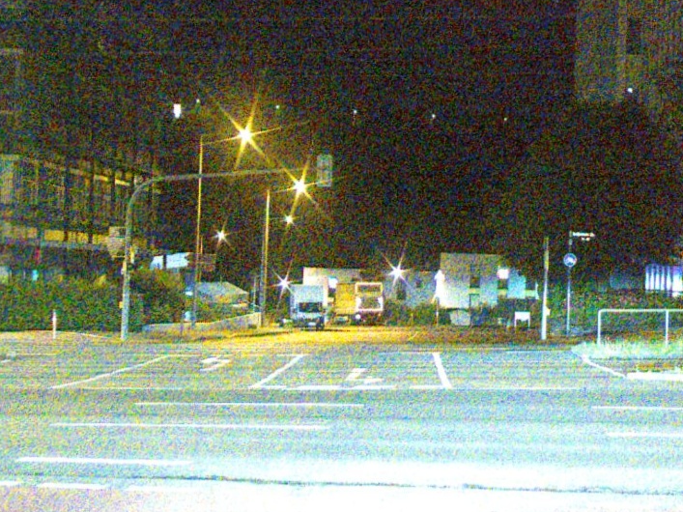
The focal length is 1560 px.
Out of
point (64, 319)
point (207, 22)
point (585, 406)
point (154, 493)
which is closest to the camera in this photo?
point (154, 493)

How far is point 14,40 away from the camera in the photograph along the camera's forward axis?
201 ft

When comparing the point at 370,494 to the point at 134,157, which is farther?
the point at 134,157

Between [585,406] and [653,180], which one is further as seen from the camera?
[653,180]

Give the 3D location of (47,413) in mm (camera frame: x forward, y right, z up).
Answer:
(19564, -3541, -1834)

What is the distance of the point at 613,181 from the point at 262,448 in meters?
43.9

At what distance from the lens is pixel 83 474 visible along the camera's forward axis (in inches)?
512

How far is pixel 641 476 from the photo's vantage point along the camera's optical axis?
43.1 ft

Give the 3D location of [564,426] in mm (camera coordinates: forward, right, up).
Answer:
(17344, 2499, -1827)

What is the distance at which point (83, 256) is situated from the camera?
7021 cm

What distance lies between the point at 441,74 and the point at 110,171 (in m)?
44.9

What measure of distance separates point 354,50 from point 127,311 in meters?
32.0

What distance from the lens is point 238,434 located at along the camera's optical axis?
53.9 ft

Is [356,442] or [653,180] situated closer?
[356,442]

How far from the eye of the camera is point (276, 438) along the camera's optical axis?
52.7 feet

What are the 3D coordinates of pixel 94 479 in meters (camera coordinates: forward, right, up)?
(12.66, -1.94, -1.69)

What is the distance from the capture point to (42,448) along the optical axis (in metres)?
15.0

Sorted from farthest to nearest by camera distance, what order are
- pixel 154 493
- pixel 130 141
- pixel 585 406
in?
pixel 130 141 → pixel 585 406 → pixel 154 493

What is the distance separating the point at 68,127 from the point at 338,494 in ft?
180

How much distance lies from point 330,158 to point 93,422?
35639mm

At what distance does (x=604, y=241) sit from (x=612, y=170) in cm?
254

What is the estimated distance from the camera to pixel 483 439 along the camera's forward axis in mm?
16209

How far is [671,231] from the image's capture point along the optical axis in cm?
5761
